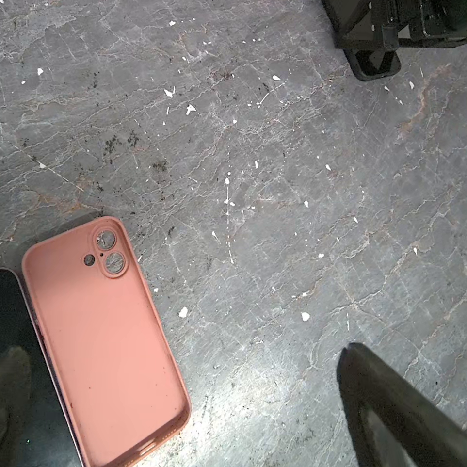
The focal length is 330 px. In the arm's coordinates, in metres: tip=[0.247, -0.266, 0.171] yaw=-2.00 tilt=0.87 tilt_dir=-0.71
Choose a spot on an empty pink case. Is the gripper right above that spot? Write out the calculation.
Empty pink case: pixel (109, 351)
Where the gripper would land: (119, 338)
Gap right in the picture ≈ -0.007 m
Gap up in the picture ≈ -0.007 m
Picture right, in the arm's axes = (cos(yaw), sin(yaw)) = (cos(-2.00), sin(-2.00)) = (-0.416, -0.909)
Picture up, in the arm's axes = (-sin(yaw), cos(yaw)) = (0.909, -0.416)
Move = gap right × picture right + gap up × picture up = -0.007 × (-0.416, -0.909) + (-0.007) × (0.909, -0.416) = (-0.003, 0.009) m
Target = tip + move = (0.247, -0.266) + (-0.003, 0.009) = (0.244, -0.257) m
Distance to move = √((-0.003)² + 0.009²) = 0.009 m
Lined up (within 0.02 m)? 0.009 < 0.02, so yes
